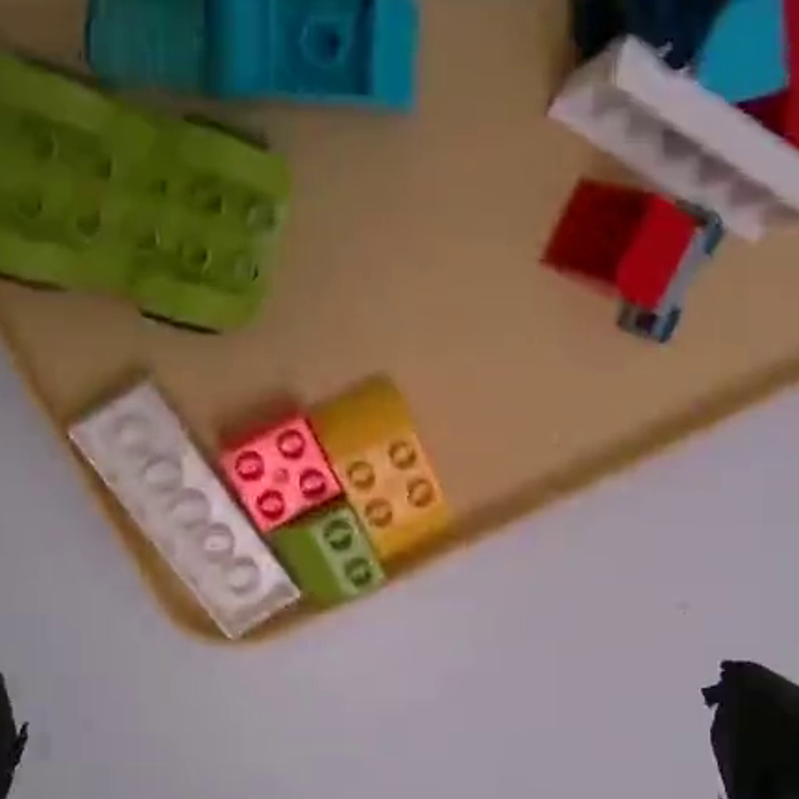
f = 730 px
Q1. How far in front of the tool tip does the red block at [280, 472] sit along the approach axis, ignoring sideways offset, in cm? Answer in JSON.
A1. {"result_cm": 15}

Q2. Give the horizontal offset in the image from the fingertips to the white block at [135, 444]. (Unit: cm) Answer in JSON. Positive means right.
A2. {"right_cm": -8}

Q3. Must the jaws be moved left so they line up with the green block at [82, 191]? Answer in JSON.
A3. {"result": true}

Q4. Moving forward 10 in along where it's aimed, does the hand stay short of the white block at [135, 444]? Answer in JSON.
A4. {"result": false}

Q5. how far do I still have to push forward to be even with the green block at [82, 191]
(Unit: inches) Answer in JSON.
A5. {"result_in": 6}

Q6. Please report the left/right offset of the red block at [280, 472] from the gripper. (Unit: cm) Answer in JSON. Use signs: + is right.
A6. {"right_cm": -3}

